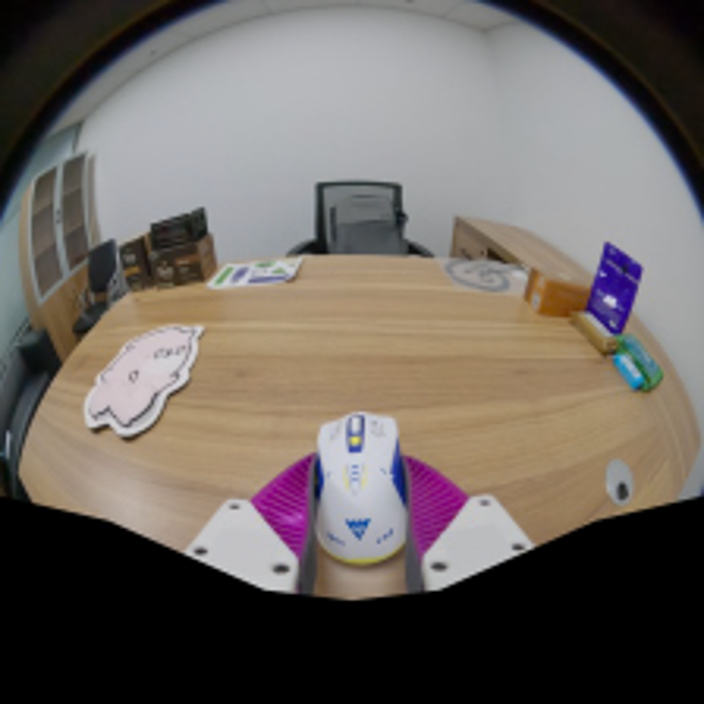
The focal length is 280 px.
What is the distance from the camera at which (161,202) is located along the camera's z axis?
137.3 cm

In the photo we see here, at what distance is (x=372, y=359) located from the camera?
1.114ft

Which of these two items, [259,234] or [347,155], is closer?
[347,155]

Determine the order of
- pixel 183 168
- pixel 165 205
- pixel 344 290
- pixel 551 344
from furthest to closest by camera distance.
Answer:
1. pixel 165 205
2. pixel 183 168
3. pixel 344 290
4. pixel 551 344

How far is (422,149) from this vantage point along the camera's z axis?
4.071 ft

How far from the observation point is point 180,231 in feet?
1.586

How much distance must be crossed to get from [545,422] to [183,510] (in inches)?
14.97

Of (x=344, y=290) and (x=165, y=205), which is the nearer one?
(x=344, y=290)

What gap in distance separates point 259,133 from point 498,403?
178.5cm

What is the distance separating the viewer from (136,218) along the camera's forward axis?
4.605ft

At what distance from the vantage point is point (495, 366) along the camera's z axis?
1.076 ft

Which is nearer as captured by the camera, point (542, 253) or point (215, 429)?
point (215, 429)

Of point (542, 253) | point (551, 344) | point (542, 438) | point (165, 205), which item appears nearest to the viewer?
point (542, 438)

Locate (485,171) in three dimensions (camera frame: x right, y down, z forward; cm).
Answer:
(82.5, -111.6, 127.6)

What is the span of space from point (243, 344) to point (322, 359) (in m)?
0.121

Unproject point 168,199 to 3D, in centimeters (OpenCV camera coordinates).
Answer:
(-129.7, -106.8, 136.7)

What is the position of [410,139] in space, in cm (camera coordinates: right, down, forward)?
(33.4, -122.3, 121.0)

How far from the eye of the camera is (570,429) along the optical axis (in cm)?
23.5

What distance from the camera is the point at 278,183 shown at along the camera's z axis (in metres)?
1.398

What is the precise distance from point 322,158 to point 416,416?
1596 mm

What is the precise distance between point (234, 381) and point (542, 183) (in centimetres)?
170.2

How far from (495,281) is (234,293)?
21.95 inches

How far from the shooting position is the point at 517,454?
0.223m
